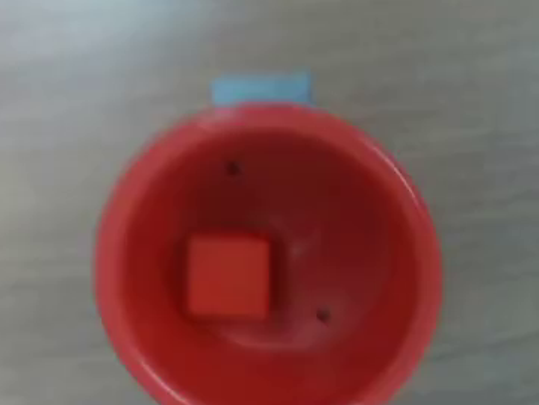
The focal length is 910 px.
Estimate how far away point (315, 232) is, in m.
0.318
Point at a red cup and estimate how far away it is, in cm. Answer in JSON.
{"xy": [290, 174], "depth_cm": 31.1}
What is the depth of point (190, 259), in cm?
28.9
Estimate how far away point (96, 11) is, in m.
0.302
